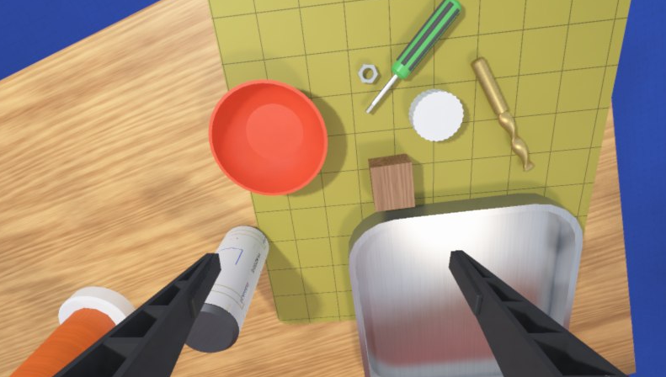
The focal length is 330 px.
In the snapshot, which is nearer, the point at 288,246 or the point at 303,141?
the point at 303,141

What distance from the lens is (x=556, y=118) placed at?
13.08 inches

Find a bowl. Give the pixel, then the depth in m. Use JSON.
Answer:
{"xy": [268, 137], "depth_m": 0.342}

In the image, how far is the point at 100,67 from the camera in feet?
1.06

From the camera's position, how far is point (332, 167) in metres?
0.36

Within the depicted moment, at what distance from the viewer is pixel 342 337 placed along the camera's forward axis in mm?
453

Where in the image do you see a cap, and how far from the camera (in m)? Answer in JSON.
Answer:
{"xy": [435, 114], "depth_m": 0.312}

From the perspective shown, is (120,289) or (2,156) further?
(120,289)

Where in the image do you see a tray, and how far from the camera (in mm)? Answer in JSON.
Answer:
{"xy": [427, 296], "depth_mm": 419}

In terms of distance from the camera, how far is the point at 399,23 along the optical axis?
11.88 inches

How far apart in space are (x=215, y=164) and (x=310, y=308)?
0.22 metres

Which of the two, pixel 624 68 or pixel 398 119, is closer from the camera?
pixel 398 119

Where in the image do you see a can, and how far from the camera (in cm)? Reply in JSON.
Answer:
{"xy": [230, 290], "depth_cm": 28.8}

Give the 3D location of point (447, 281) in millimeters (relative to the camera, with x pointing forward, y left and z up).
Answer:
(409, -140, -114)

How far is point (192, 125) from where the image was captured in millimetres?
343

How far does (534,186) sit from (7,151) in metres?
0.57

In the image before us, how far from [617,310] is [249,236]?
469 mm

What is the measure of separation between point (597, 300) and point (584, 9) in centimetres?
34.4

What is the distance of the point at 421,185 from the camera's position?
364 mm

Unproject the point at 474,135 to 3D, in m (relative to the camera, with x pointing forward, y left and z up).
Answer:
(0.341, -0.145, 0.055)

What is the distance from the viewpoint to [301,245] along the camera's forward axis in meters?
0.40

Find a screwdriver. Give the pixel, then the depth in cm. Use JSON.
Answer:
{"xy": [421, 44], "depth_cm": 29.2}

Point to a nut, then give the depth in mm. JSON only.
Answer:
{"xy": [373, 76], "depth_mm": 312}
